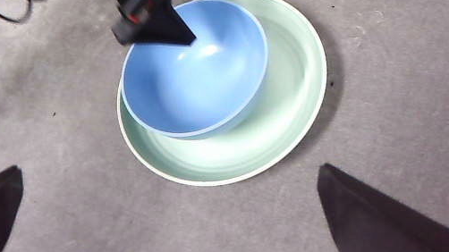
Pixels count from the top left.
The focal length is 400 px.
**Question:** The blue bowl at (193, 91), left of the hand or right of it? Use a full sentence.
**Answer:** The side of the gripper that the blue bowl is on is the right.

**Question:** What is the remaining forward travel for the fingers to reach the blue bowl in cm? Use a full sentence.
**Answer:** Along the gripper's pointing direction, the blue bowl lies ahead of the fingertips by 26.3 centimetres.

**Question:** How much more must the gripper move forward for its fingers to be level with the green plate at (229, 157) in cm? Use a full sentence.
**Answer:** The remaining forward travel before the fingers are even with the green plate is 20.4 centimetres.

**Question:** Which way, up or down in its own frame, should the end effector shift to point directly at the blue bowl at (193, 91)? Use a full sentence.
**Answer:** To aim directly at the blue bowl at (193, 91), the end effector must shift, in its own frame, down.

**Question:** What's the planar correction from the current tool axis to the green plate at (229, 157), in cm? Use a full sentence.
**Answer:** In the end effector's frame, pointing the fingers straight at the green plate at (229, 157) calls for a shift of 5.2 centimetres right and 12.1 centimetres down.

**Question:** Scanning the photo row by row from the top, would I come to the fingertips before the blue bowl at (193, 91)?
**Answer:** No.

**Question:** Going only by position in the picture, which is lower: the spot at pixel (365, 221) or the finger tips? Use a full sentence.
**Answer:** The spot at pixel (365, 221) is lower in the picture.

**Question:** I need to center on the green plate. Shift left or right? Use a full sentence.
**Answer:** To bring the tool in line with the green plate, nudge it right.

